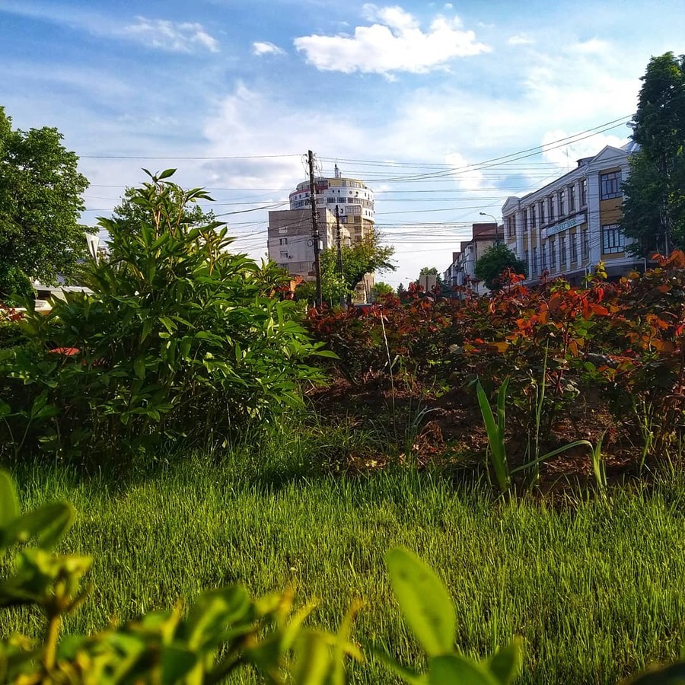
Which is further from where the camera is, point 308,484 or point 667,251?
point 667,251

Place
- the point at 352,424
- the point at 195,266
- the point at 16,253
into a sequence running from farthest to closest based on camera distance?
the point at 16,253
the point at 352,424
the point at 195,266

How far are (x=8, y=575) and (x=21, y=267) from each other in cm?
3358

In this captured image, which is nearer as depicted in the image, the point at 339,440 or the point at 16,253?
the point at 339,440

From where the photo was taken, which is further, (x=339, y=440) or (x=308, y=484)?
(x=339, y=440)

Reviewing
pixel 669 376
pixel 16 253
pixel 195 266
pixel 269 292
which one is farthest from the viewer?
pixel 16 253

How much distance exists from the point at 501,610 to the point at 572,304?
6.64 feet

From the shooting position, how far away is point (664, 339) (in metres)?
3.66

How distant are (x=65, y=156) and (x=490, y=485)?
119 ft

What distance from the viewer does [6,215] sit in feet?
102

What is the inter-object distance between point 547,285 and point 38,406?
4680 millimetres

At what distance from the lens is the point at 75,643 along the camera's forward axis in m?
0.46

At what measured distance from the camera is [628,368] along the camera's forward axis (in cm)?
309

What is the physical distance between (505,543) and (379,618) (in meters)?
0.75

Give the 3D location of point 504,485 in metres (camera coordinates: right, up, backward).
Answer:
(0.77, -0.68, -2.93)

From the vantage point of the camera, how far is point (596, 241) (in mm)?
45688

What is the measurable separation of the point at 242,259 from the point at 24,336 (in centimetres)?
142

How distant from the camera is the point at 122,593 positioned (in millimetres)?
2053

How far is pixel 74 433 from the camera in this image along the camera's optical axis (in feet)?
11.1

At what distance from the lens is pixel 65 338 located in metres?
3.54

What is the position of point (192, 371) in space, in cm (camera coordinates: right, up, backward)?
(-87, -17, -361)

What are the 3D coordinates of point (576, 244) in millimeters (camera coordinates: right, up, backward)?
(18430, 7702, -48688)

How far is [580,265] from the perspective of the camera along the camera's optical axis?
48.3m
